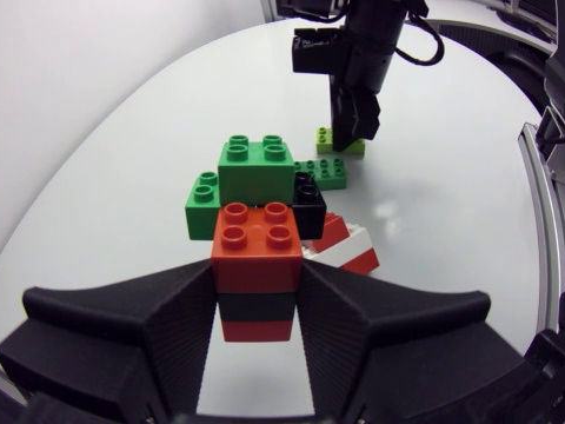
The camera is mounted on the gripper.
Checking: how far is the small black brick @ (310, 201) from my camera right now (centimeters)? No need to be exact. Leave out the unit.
12
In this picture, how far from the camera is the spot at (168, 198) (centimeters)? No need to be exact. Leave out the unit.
34
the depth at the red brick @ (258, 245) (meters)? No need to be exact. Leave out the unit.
0.10
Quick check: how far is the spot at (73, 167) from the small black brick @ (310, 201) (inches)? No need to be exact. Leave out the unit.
22
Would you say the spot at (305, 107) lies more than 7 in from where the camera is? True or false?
True.
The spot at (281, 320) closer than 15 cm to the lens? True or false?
True.
